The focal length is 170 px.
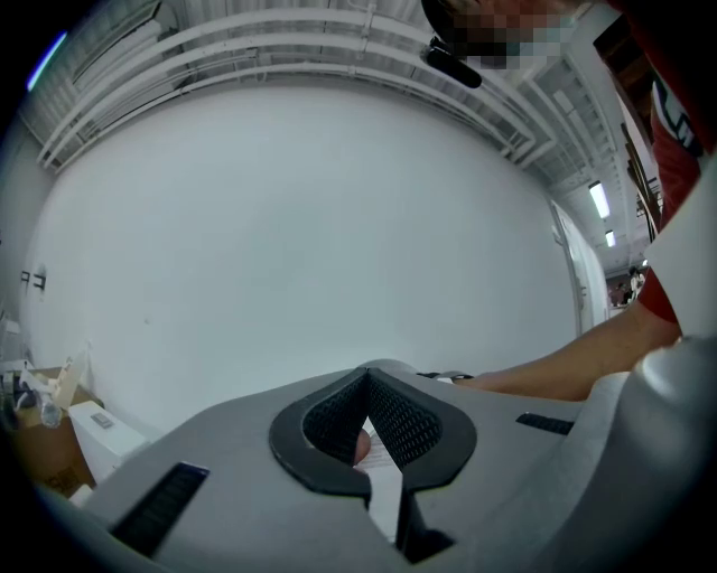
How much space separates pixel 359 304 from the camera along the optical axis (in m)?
0.466

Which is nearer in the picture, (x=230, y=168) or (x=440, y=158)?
(x=230, y=168)

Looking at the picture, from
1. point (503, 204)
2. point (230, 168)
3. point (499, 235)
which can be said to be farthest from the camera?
point (503, 204)

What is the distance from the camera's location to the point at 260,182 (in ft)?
1.590

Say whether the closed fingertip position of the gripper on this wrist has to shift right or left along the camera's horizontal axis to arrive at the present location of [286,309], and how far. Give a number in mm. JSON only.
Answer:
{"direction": "left", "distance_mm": 195}

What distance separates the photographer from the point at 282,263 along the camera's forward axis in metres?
0.446

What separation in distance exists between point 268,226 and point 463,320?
0.711 m

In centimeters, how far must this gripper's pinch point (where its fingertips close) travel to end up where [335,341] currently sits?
33.9

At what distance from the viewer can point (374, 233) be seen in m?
0.528

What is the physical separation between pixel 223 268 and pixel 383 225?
0.510m

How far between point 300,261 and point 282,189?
273 millimetres

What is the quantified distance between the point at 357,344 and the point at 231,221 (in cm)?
53.5

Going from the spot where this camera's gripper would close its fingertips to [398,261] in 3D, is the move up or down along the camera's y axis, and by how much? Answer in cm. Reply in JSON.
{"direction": "up", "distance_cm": 13.3}

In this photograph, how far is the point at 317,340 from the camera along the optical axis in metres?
0.421

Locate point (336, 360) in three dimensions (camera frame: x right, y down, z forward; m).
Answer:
(-0.054, 0.195, 0.419)

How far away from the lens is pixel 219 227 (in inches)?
16.77

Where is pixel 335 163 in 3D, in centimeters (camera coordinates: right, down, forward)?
(-8.4, -47.2, 56.4)

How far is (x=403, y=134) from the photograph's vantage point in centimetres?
71.5

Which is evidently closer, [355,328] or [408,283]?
[355,328]

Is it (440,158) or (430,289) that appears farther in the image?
(440,158)

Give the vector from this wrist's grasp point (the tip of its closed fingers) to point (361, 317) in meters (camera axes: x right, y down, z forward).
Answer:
(0.002, 0.031, 0.350)

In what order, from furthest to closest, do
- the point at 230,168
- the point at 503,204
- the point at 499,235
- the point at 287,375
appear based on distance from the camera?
the point at 503,204
the point at 499,235
the point at 230,168
the point at 287,375

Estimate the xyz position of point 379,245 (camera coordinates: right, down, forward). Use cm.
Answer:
(6.8, -12.9, 52.1)

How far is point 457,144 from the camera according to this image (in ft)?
2.740

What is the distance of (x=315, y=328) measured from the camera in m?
0.427

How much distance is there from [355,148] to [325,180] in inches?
10.04

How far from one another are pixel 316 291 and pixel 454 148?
47.32 inches
